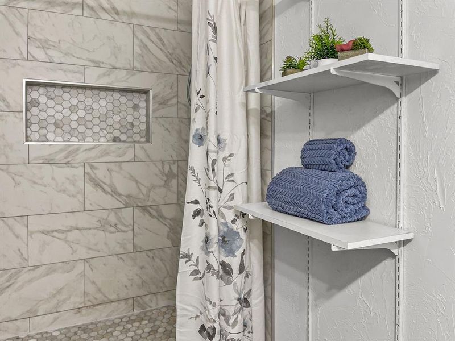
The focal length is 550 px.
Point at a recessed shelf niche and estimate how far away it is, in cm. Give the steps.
Pixel: (86, 113)
Endpoints: (24, 109), (149, 116)
Apparent size = √((149 - 24)² + (116 - 109)²) = 125 px
Real size ≈ 69.5 cm
Distance = focal length · real size / apparent size = 550 · 69.5 / 125 = 305.8 cm
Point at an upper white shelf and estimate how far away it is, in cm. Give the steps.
Pixel: (346, 75)
Endpoints: (243, 89), (436, 63)
Apparent size = √((436 - 243)² + (89 - 63)²) = 195 px
Real size ≈ 63.9 cm
Distance = focal length · real size / apparent size = 550 · 63.9 / 195 = 180.2 cm
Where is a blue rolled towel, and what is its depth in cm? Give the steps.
Pixel: (319, 194)
Endpoints: (268, 188), (365, 200)
Apparent size = √((365 - 268)² + (200 - 188)²) = 98 px
Real size ≈ 34.6 cm
Distance = focal length · real size / apparent size = 550 · 34.6 / 98 = 194.2 cm
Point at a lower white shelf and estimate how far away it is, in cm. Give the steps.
Pixel: (333, 233)
Endpoints: (235, 207), (411, 238)
Apparent size = √((411 - 235)² + (238 - 207)²) = 179 px
Real size ≈ 59.3 cm
Distance = focal length · real size / apparent size = 550 · 59.3 / 179 = 182.2 cm
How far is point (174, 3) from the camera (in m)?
3.265
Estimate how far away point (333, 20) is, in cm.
212.7
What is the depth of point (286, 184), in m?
2.070
